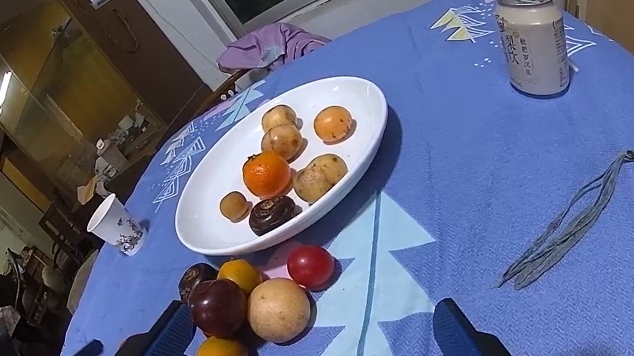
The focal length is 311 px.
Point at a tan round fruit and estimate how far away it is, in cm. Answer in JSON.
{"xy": [279, 310], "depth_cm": 19.1}
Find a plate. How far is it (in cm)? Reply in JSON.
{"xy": [353, 99], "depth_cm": 32.6}
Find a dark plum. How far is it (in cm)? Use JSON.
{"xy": [218, 308], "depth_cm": 18.4}
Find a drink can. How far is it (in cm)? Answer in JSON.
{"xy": [533, 43], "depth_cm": 17.5}
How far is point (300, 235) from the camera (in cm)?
26.2
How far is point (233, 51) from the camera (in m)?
1.085
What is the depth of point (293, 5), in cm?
123.4
